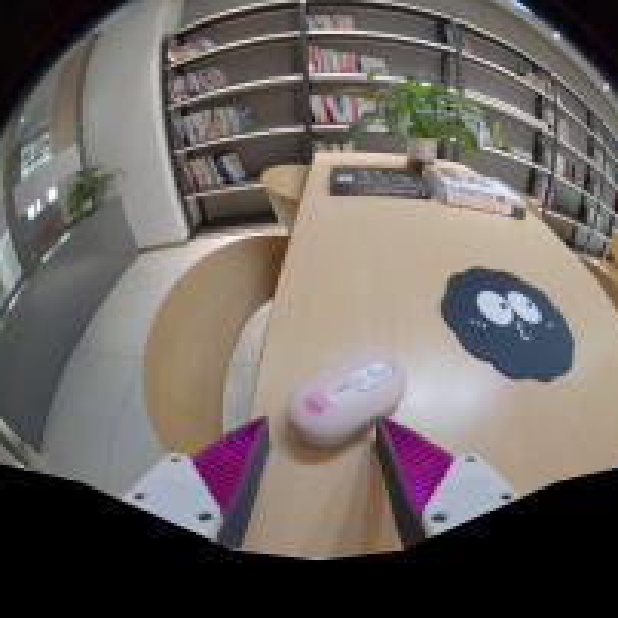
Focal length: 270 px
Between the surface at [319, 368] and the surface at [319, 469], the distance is ten centimetres.
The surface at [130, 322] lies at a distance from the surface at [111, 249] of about ninety centimetres.
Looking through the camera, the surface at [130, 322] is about one hundred fifty-seven centimetres away.
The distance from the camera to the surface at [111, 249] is one hundred eighty-nine centimetres.
